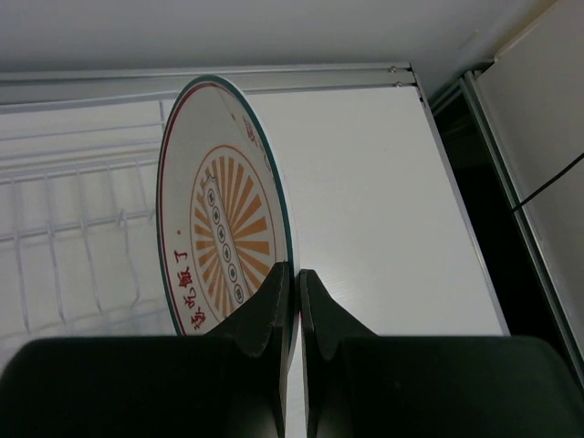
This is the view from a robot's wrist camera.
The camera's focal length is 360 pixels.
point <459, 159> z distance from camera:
0.782 m
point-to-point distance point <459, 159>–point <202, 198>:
0.695 m
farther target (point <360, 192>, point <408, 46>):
Point <408, 46>
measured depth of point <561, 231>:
0.620 m
